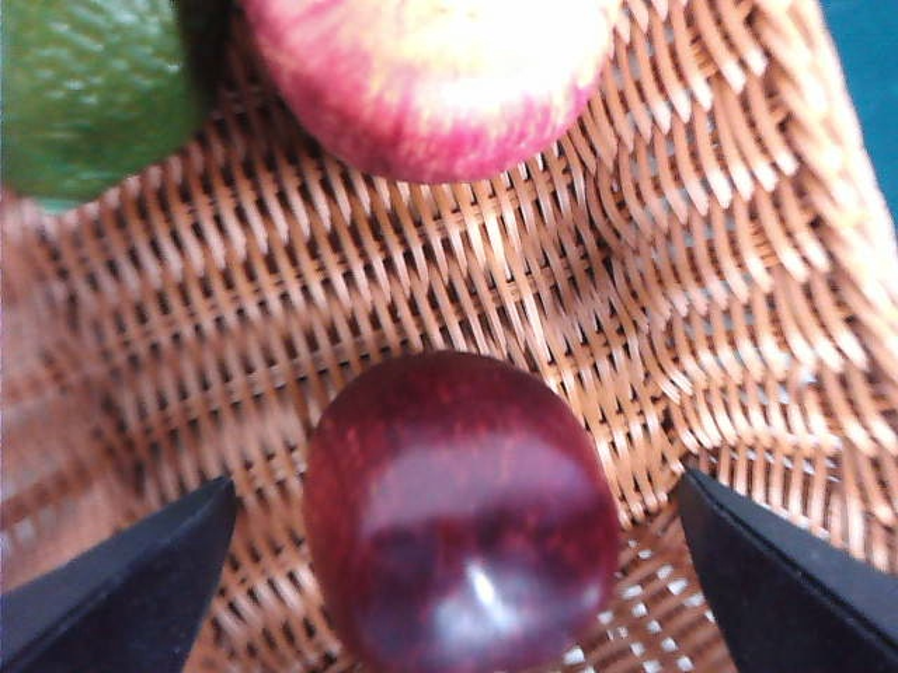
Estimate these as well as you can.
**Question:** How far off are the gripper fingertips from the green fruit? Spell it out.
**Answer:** ten centimetres

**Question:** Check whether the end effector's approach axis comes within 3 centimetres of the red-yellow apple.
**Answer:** no

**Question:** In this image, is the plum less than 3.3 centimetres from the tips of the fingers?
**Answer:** yes

